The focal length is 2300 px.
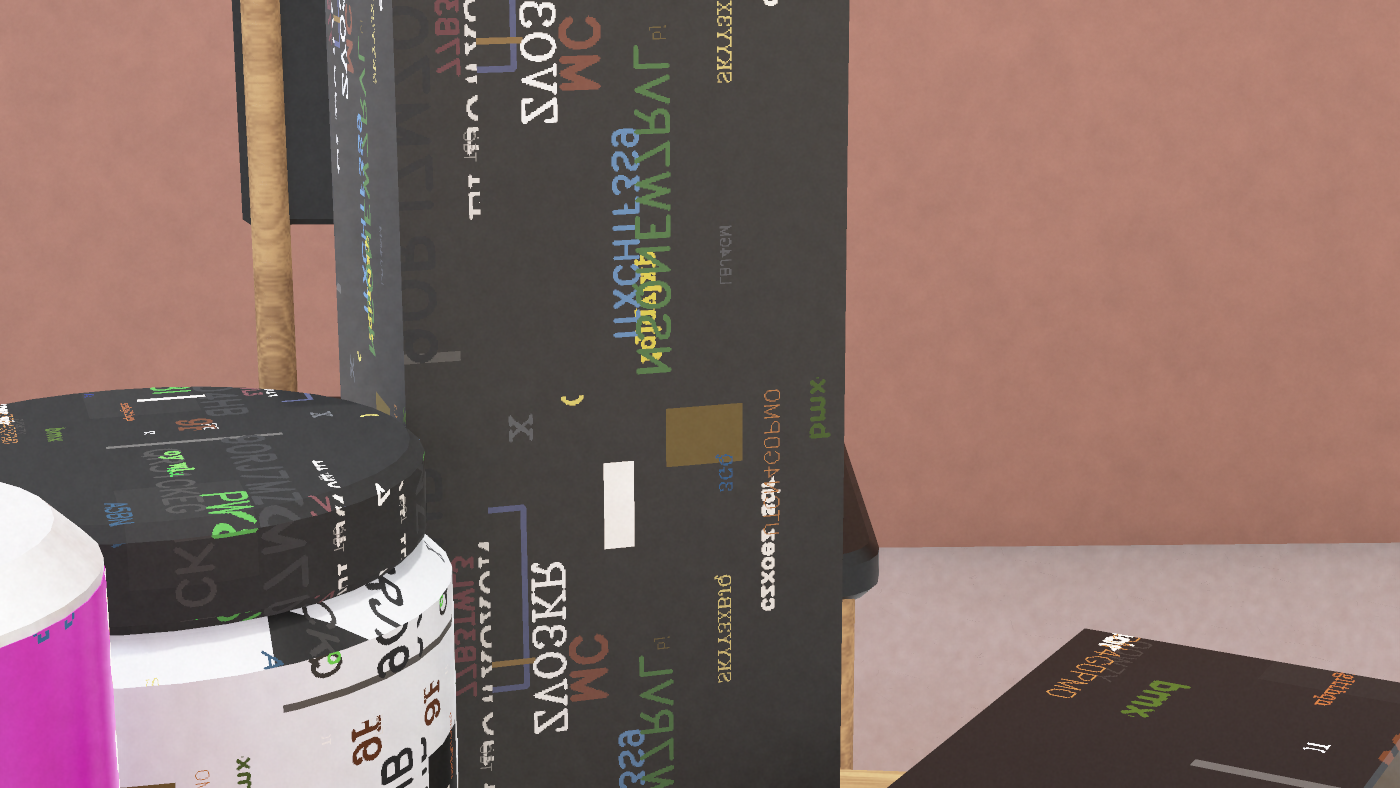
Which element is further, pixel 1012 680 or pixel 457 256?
pixel 1012 680

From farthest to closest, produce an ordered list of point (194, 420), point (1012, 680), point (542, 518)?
point (1012, 680), point (542, 518), point (194, 420)

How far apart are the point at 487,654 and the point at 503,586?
0.038ft

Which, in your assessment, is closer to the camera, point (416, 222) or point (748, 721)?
point (416, 222)

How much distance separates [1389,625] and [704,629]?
236.2 centimetres

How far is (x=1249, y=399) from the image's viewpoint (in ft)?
9.379

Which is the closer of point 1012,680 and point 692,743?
point 692,743

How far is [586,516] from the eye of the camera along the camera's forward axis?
1.212ft

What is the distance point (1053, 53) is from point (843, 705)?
1.557 metres

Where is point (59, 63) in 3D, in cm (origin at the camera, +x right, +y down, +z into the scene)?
(-75.9, -39.2, 272.9)

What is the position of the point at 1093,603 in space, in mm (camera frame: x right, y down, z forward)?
(458, 244, 2678)

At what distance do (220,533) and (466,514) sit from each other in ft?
0.238

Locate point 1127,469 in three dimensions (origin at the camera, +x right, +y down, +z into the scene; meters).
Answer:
(0.534, 0.094, 2.876)

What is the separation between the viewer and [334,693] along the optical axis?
305mm

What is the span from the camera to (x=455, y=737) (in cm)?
34.1

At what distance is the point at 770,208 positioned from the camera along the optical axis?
0.367 m

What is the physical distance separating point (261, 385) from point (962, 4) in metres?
1.305

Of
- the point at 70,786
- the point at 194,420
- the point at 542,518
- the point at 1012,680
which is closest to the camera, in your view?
the point at 70,786

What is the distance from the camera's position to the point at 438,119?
1.141 feet

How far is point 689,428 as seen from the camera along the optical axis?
1.219 feet

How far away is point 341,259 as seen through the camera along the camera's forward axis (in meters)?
0.407

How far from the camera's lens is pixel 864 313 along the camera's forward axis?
9.259ft

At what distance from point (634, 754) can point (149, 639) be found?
108 millimetres
